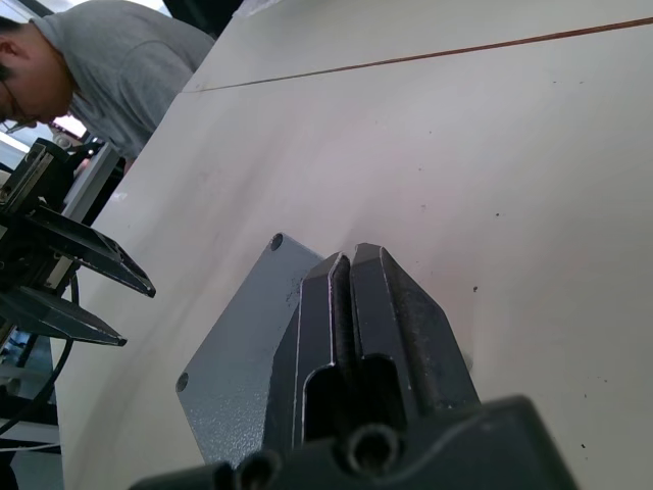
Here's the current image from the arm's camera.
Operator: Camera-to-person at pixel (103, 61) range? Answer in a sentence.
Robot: Looking through the camera, the person at pixel (103, 61) is about 83.8 cm away.
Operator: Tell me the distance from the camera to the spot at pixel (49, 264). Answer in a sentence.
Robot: The distance from the camera to the spot at pixel (49, 264) comes out to 20.4 cm.
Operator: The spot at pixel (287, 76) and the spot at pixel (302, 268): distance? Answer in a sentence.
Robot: A string stretched from the spot at pixel (287, 76) to the spot at pixel (302, 268) would measure 28.1 cm.
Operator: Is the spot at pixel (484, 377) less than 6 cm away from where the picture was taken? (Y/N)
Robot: N
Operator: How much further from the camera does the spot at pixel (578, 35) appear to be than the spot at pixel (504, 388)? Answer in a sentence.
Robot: The spot at pixel (578, 35) is farther from the camera than the spot at pixel (504, 388) by 6.8 cm.
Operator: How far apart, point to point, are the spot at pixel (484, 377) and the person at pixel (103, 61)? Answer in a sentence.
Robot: The direct distance between the spot at pixel (484, 377) and the person at pixel (103, 61) works out to 97.0 cm.
